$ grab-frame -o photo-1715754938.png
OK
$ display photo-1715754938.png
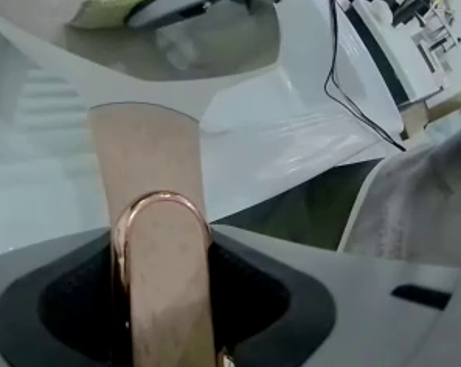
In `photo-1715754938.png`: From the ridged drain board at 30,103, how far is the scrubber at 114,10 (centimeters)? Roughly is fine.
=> 11
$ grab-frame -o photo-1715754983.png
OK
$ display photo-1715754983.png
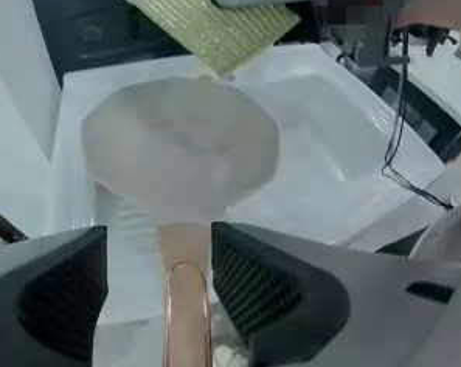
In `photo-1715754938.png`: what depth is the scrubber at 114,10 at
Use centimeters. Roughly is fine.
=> 15
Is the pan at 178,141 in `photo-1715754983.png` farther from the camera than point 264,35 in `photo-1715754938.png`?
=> Yep
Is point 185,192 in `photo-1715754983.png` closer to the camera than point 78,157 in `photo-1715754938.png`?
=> Nope
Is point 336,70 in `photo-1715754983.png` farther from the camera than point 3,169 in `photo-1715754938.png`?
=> Yep
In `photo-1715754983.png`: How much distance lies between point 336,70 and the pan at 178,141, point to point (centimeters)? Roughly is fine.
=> 45
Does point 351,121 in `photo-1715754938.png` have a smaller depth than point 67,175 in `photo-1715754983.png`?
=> Nope
